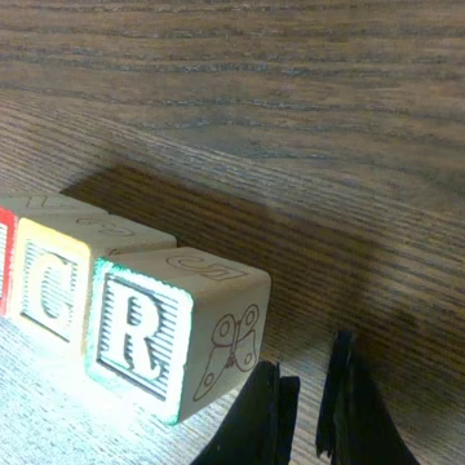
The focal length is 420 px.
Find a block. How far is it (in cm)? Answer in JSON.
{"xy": [180, 299], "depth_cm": 8.4}
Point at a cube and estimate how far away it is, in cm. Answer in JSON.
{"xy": [62, 243], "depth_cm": 10.2}
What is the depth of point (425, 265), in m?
0.090
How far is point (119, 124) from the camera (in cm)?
13.2
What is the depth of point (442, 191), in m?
0.087
